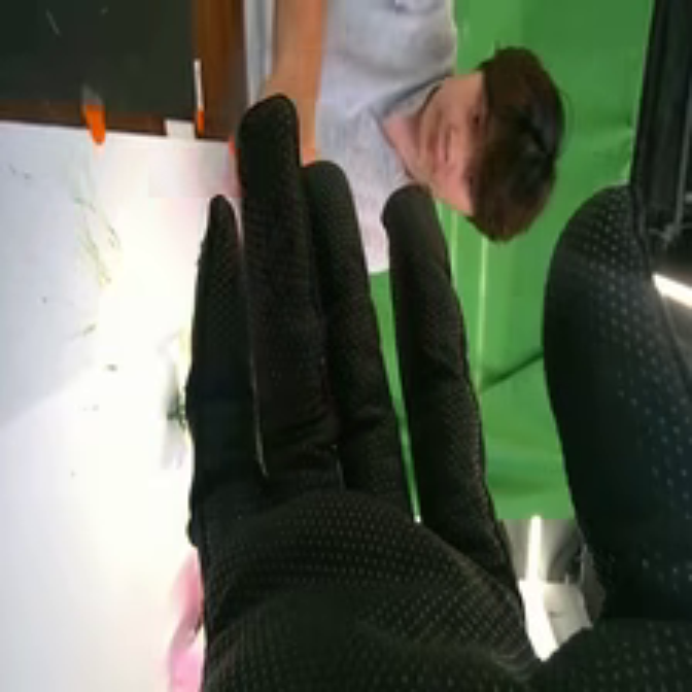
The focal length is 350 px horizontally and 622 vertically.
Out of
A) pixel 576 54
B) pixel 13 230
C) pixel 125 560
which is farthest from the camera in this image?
pixel 576 54

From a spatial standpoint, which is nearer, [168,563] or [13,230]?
[13,230]

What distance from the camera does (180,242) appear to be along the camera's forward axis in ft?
1.010

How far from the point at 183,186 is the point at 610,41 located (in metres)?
1.703

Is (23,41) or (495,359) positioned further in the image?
(495,359)

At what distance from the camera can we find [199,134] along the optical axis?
33.6 centimetres

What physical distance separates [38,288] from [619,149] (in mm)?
1857

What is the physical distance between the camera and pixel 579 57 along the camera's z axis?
139.1cm

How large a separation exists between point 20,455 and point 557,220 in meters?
1.755

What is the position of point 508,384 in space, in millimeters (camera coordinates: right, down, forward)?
(770, 112, 1688)

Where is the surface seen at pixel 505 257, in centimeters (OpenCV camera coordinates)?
(70.1, -21.7, 156.5)

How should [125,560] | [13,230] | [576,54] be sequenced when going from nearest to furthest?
[13,230]
[125,560]
[576,54]

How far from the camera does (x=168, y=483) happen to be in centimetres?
29.1

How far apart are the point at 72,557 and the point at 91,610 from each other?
2.6 cm

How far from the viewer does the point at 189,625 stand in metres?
0.319

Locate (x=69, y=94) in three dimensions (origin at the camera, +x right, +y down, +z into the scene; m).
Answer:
(-0.160, -0.080, 0.198)

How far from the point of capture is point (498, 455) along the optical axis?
5.695ft

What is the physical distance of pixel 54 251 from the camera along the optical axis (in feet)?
0.624

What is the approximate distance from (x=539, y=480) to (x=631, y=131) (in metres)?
0.955

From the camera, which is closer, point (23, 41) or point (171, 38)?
point (23, 41)

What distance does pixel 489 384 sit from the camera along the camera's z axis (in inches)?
66.54

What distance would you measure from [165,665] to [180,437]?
10.5 cm

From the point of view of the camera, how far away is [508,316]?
63.44 inches
